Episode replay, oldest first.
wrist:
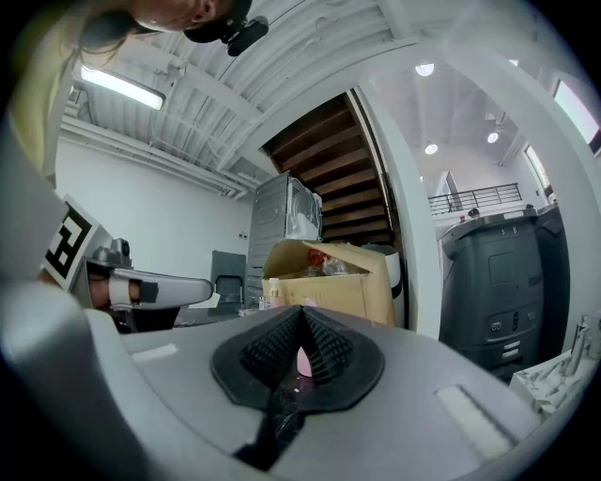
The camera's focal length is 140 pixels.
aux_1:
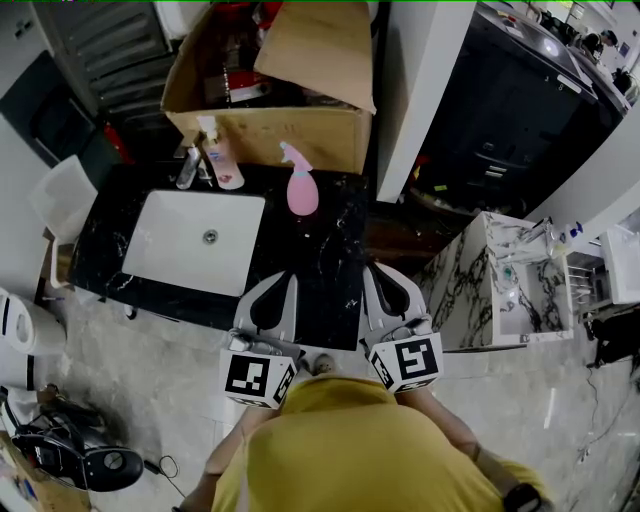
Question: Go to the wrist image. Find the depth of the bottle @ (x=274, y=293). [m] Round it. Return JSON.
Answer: {"value_m": 0.5}

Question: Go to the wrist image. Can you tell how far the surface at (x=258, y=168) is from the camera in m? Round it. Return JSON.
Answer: {"value_m": 2.3}

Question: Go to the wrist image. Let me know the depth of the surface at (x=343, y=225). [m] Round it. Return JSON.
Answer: {"value_m": 2.3}

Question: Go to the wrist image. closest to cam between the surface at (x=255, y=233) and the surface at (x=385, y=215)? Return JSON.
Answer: {"value": "surface at (x=255, y=233)"}

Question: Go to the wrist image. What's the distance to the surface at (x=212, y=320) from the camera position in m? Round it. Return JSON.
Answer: {"value_m": 0.6}

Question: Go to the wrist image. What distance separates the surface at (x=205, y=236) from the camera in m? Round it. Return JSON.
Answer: {"value_m": 2.2}

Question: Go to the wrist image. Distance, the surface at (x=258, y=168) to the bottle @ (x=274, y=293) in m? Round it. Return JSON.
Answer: {"value_m": 2.4}

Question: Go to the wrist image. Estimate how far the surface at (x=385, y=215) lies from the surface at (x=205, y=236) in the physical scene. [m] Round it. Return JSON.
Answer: {"value_m": 2.9}

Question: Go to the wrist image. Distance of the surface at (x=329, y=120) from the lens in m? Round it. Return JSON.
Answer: {"value_m": 1.3}

